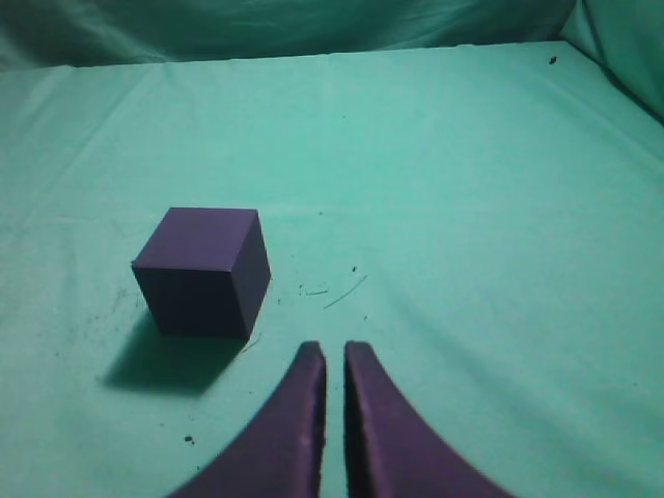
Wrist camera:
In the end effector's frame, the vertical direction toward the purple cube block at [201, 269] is down.
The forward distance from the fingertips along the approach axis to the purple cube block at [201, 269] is 13 cm.
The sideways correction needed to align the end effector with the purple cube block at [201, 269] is 6 cm left.
